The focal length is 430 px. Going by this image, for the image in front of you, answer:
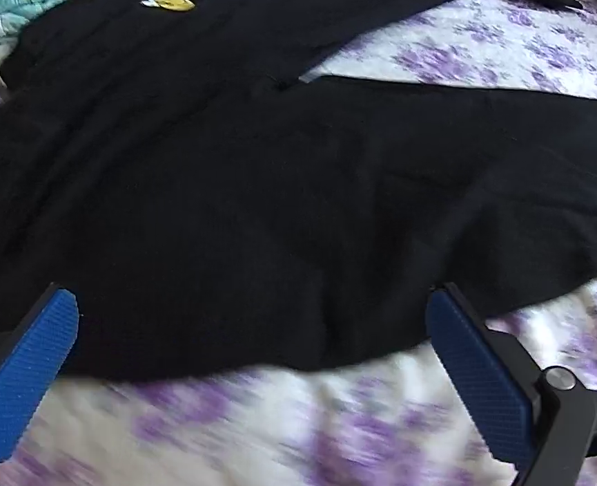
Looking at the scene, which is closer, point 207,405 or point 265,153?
point 207,405

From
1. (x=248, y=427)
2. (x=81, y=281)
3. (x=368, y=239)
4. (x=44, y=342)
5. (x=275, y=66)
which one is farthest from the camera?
(x=275, y=66)

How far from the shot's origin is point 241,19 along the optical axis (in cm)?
34.2

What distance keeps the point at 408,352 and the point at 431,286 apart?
0.036m

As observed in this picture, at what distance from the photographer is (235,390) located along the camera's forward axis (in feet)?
0.562

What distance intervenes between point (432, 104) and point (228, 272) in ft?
0.631

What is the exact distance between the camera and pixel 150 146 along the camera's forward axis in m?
0.245

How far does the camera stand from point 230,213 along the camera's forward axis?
0.739 ft

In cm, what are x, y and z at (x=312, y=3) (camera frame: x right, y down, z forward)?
(1.9, -23.2, 37.0)

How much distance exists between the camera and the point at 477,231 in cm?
22.7

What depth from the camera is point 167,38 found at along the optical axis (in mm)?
311

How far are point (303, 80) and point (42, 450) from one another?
28.9cm

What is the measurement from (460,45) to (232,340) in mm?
343

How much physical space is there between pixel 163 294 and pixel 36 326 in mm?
108

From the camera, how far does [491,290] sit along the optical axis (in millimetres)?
207

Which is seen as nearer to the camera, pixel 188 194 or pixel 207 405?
pixel 207 405

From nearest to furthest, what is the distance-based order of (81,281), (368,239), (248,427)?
(248,427) < (81,281) < (368,239)

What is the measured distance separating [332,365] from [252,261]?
65 millimetres

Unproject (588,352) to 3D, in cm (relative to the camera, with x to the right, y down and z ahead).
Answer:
(15.6, 6.5, 18.5)

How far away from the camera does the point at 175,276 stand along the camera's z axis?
0.655 feet

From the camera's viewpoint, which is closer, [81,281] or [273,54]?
[81,281]

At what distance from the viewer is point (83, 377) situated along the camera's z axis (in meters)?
0.165

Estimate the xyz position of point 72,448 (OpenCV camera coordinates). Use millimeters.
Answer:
(-89, 90, 145)
